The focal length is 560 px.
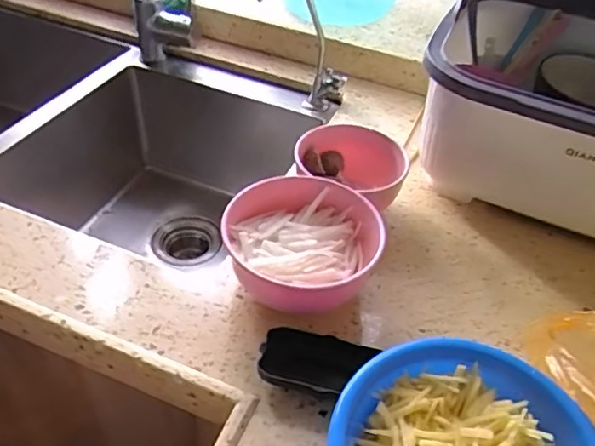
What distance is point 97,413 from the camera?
0.711 metres

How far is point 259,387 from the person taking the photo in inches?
19.29

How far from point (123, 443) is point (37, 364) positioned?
6.18 inches

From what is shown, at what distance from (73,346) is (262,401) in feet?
0.617

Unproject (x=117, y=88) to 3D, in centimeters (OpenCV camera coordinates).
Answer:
(-31.0, -23.1, 97.8)

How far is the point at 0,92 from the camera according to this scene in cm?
117.8

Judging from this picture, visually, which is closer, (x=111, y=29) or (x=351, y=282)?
(x=351, y=282)

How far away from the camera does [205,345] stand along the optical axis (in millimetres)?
519

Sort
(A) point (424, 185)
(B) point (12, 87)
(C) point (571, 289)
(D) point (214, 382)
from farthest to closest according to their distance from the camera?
1. (B) point (12, 87)
2. (A) point (424, 185)
3. (C) point (571, 289)
4. (D) point (214, 382)

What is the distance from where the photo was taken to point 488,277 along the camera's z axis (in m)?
0.606

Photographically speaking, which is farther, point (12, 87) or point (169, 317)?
point (12, 87)

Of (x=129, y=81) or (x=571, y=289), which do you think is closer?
(x=571, y=289)

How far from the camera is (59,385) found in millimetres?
697

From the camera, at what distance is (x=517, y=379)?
44.1cm

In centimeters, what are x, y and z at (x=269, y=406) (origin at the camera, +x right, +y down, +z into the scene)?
(-2.4, 15.6, 47.9)

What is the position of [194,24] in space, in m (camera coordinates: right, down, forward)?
(-0.169, -0.327, 0.933)

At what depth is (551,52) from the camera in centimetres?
74.3

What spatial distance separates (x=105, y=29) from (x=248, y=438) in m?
0.814

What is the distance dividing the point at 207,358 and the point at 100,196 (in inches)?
26.74

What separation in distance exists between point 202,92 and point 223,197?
19.2 cm

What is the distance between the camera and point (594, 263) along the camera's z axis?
628 mm

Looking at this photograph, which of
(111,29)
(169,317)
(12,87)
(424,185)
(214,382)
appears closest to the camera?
(214,382)

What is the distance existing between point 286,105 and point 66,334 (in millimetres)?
520
